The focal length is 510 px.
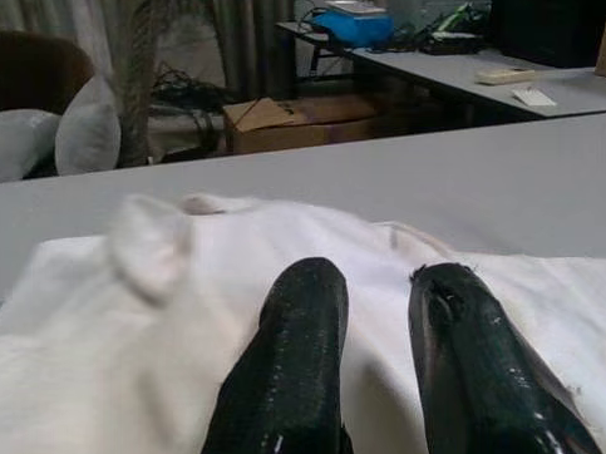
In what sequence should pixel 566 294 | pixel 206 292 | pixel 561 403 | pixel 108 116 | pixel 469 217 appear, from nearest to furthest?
1. pixel 561 403
2. pixel 206 292
3. pixel 566 294
4. pixel 469 217
5. pixel 108 116

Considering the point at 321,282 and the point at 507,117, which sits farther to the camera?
the point at 507,117

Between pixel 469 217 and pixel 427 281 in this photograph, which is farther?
pixel 469 217

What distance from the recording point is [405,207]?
469 mm

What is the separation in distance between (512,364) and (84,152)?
3.846 ft

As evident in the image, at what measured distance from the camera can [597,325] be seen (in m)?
0.245

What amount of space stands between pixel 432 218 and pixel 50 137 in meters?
1.063

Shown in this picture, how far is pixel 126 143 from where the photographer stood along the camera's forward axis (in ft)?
3.844

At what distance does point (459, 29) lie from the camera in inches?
53.71

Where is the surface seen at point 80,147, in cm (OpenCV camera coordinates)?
(-46.7, -16.7, 111.4)

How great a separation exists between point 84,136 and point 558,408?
118.1 cm

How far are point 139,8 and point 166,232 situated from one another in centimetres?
105.0

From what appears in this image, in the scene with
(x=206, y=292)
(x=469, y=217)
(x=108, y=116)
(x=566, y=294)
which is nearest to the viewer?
(x=206, y=292)

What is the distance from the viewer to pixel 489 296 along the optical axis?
78mm

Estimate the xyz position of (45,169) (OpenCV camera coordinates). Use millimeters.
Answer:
(-578, -128, 1193)

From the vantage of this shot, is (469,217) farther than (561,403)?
Yes

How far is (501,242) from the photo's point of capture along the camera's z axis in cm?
40.3

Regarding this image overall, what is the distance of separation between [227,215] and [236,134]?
111.5 centimetres

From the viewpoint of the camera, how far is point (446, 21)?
1.377 m

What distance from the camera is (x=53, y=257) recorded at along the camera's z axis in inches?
8.46

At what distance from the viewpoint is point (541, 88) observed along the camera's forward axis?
91.5 cm

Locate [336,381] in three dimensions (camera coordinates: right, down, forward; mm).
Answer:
(4, 20, 66)

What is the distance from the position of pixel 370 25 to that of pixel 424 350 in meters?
1.396
